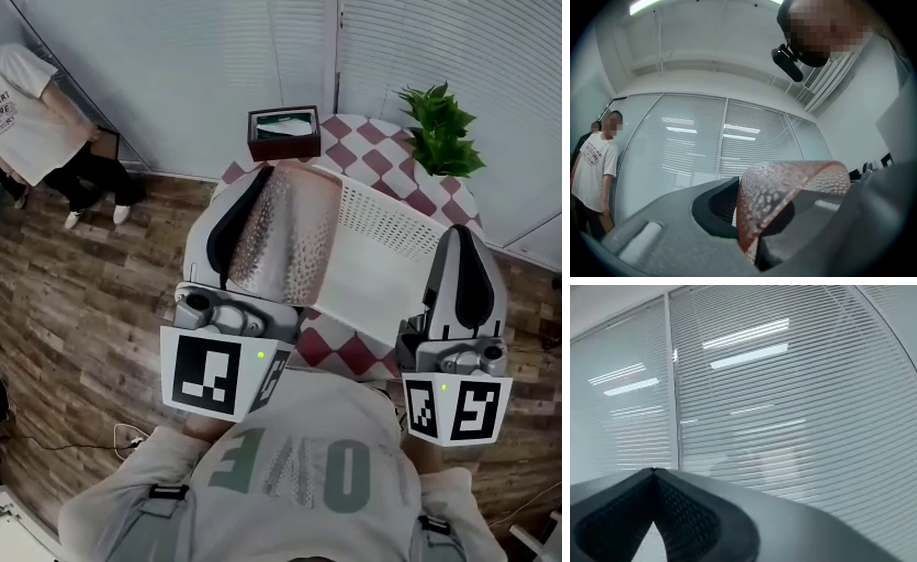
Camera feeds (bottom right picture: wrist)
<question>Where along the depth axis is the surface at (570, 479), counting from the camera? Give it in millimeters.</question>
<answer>Approximately 684 millimeters</answer>
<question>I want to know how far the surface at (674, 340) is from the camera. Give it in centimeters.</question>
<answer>Approximately 87.0 centimeters</answer>
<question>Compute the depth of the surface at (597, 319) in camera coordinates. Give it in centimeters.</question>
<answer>Approximately 101.2 centimeters</answer>
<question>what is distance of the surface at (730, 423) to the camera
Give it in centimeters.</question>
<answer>Approximately 74.9 centimeters</answer>
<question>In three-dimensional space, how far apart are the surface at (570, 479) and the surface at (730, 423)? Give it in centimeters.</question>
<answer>Approximately 90.2 centimeters</answer>
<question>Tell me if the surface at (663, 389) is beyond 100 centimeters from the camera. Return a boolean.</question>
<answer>False</answer>
